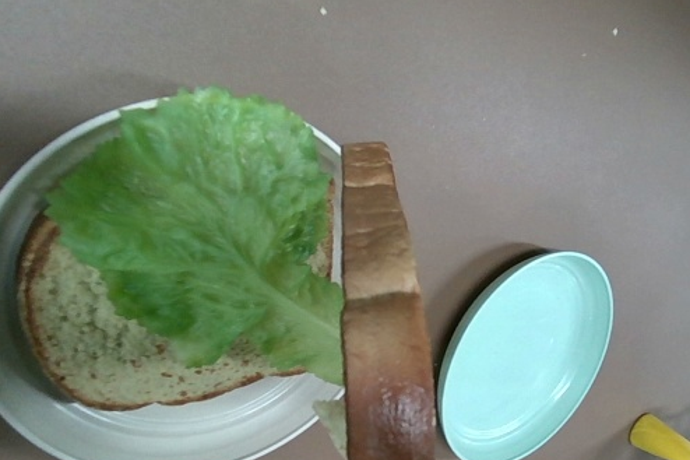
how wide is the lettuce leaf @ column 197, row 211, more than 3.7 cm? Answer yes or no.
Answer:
Yes
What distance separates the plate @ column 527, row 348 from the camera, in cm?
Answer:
47.9 cm
